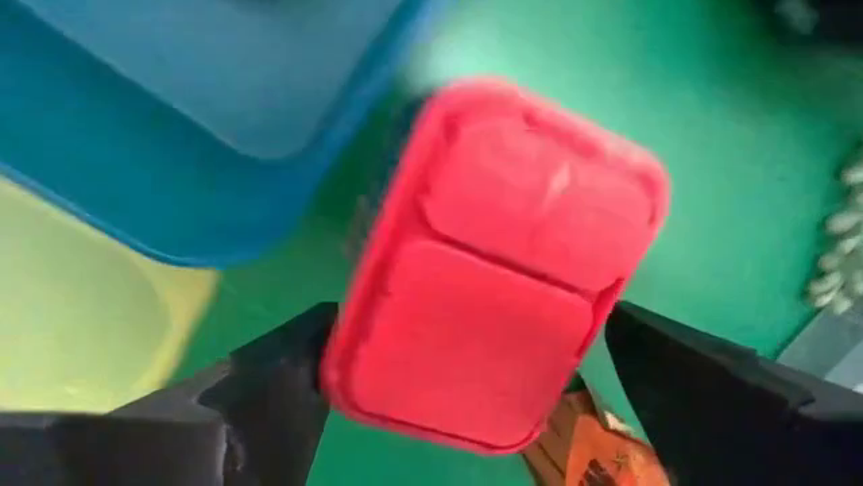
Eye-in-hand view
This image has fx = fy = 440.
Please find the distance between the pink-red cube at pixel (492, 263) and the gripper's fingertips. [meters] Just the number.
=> 0.043
